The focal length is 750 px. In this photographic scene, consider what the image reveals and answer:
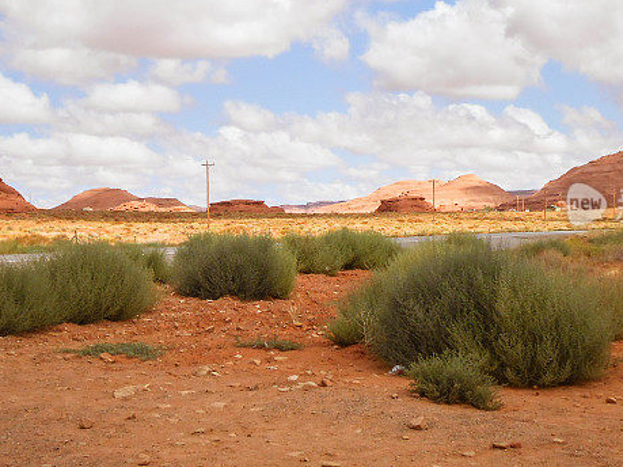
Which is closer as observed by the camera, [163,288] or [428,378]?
[428,378]

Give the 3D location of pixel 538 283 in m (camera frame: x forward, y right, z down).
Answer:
(9.09, 2.74, 0.60)

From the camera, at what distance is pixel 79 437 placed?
6312 mm

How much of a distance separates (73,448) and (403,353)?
4.66 m

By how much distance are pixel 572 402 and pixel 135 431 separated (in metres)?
4.47

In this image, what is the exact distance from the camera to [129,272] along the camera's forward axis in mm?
13415

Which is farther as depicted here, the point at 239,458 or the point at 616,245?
the point at 616,245

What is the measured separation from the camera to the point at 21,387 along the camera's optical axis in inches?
326

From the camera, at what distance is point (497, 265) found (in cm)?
972

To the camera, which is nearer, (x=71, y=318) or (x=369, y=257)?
(x=71, y=318)

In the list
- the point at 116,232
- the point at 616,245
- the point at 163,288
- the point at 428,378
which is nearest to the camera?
the point at 428,378

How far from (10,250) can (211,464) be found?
77.6 ft

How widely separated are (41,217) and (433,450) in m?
79.4

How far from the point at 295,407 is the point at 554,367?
3.19m

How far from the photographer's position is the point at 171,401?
762 cm

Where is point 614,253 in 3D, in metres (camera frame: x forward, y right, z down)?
(24.30, 9.80, 0.64)

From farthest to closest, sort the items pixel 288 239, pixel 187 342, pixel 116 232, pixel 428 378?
pixel 116 232
pixel 288 239
pixel 187 342
pixel 428 378

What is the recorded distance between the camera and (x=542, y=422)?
22.4 feet

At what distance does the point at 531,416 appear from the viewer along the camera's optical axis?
281 inches

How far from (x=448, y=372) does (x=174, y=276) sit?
9.72 metres

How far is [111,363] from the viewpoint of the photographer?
32.1ft

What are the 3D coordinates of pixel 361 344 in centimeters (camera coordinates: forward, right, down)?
(1104, 73, 161)

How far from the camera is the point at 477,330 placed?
8.92 meters
